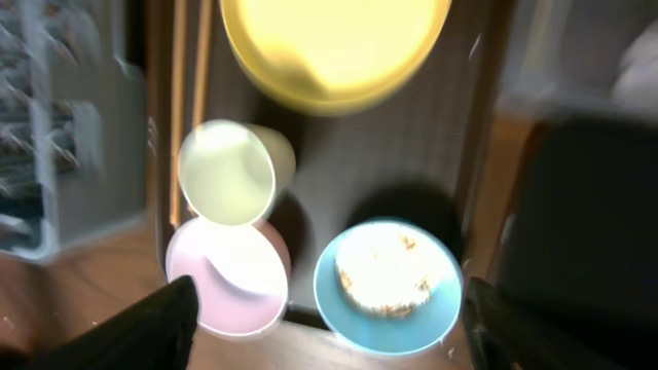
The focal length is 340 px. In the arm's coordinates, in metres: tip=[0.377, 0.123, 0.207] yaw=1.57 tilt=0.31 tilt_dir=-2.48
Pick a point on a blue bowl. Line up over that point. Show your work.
Blue bowl: pixel (389, 337)
Where the gripper would land: (372, 178)
Error right in the image ~ 0.021 m
Error up in the image ~ -0.133 m
Image right, in the arm's axes = (cos(yaw), sin(yaw)) = (cos(1.57), sin(1.57)) = (0.001, 1.000)
Image up, in the arm's axes = (-sin(yaw), cos(yaw)) = (-1.000, 0.001)
Move = error right * image right + error up * image up = 0.021 * (0.001, 1.000) + (-0.133) * (-1.000, 0.001) = (0.133, 0.021) m
New position = tip + move = (0.377, 0.123) + (0.133, 0.021) = (0.510, 0.144) m
Distance to move = sqrt(0.133**2 + 0.021**2) = 0.135 m
Already lined up (within 0.02 m)? 0.135 >= 0.02, so no
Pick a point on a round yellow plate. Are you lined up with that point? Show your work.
Round yellow plate: pixel (330, 52)
Where the gripper would land: (372, 178)
Error right in the image ~ -0.039 m
Error up in the image ~ 0.108 m
Image right, in the arm's axes = (cos(yaw), sin(yaw)) = (cos(1.57), sin(1.57)) = (0.001, 1.000)
Image up, in the arm's axes = (-sin(yaw), cos(yaw)) = (-1.000, 0.001)
Move = error right * image right + error up * image up = -0.039 * (0.001, 1.000) + 0.108 * (-1.000, 0.001) = (-0.108, -0.039) m
New position = tip + move = (0.377, 0.123) + (-0.108, -0.039) = (0.269, 0.084) m
Distance to move = sqrt((-0.108)**2 + (-0.039)**2) = 0.115 m
Lined up (within 0.02 m)? 0.115 >= 0.02, so no
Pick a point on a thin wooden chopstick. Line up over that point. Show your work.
Thin wooden chopstick: pixel (179, 56)
Where the gripper would land: (372, 178)
Error right in the image ~ -0.186 m
Error up in the image ~ 0.110 m
Image right, in the arm's axes = (cos(yaw), sin(yaw)) = (cos(1.57), sin(1.57)) = (0.001, 1.000)
Image up, in the arm's axes = (-sin(yaw), cos(yaw)) = (-1.000, 0.001)
Move = error right * image right + error up * image up = -0.186 * (0.001, 1.000) + 0.110 * (-1.000, 0.001) = (-0.110, -0.186) m
New position = tip + move = (0.377, 0.123) + (-0.110, -0.186) = (0.267, -0.063) m
Distance to move = sqrt((-0.110)**2 + (-0.186)**2) = 0.216 m
Already lined up (within 0.02 m)? 0.216 >= 0.02, so no
